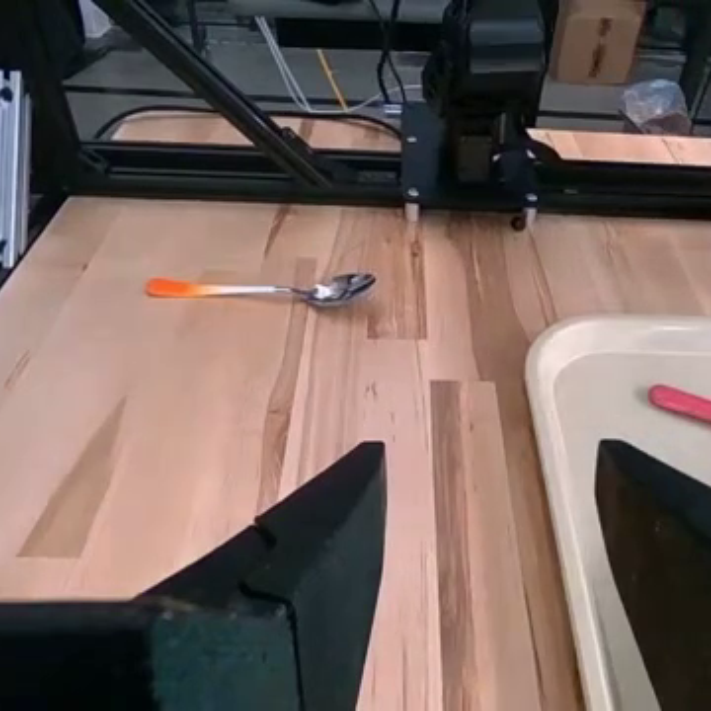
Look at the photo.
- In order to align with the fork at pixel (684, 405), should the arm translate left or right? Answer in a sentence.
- To line up with the fork at pixel (684, 405), the gripper must shift right.
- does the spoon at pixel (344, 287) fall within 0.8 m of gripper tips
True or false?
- True
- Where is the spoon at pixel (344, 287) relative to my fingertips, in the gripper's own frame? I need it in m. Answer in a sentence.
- It's 0.081 m left, 0.063 m down and 0.361 m forward in the gripper's frame.
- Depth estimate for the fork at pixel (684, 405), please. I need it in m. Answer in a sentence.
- The distance from the camera to the fork at pixel (684, 405) is 0.412 m.
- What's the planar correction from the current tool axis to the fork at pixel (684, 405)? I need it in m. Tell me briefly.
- Move 0.146 m right and 0.120 m down.
